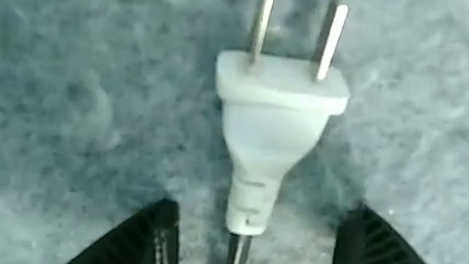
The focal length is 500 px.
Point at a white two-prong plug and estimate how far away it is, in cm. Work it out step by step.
Position in the image: (279, 99)
Opposite edges: (222, 112), (344, 109)
Apparent size = √((344 - 222)² + (112 - 109)²) = 122 px
Real size ≈ 2.3 cm
Depth = focal length × real size / apparent size = 500 × 2.3 / 122 = 9.4 cm
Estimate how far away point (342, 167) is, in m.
0.11
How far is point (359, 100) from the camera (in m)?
0.10
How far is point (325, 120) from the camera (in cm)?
9.7
